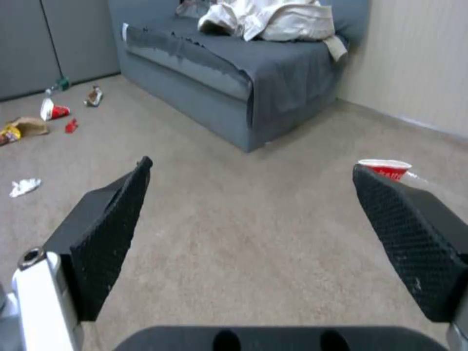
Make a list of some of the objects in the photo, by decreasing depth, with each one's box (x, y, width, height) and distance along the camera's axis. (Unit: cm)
green plastic bottle: [45, 77, 26, 19], 156.7 cm
red and white cup: [40, 98, 30, 23], 123.2 cm
brown paper bag: [9, 117, 40, 21], 112.8 cm
gray sofa: [109, 0, 259, 152], 104.2 cm
white cloth: [198, 0, 149, 61], 101.9 cm
dark gray blanket: [127, 17, 214, 112], 90.3 cm
crumpled white tissue: [10, 178, 31, 20], 83.6 cm

